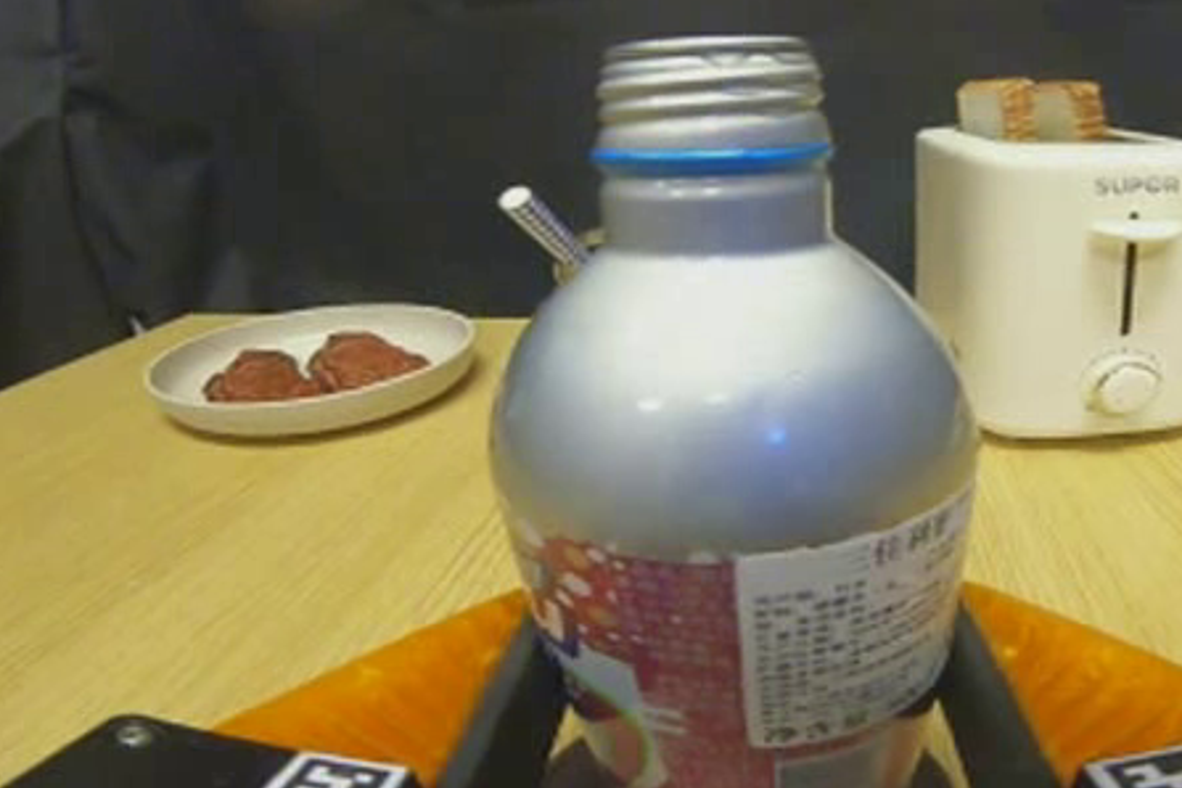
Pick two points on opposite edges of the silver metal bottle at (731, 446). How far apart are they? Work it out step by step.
True size: about 6.2 cm
Edges: (507, 521), (957, 371)
Size in the image = sqrt((957 - 507)^2 + (521 - 371)^2) = 474 px
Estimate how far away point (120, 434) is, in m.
0.44
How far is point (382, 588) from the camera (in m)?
0.29
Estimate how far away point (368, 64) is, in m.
0.85
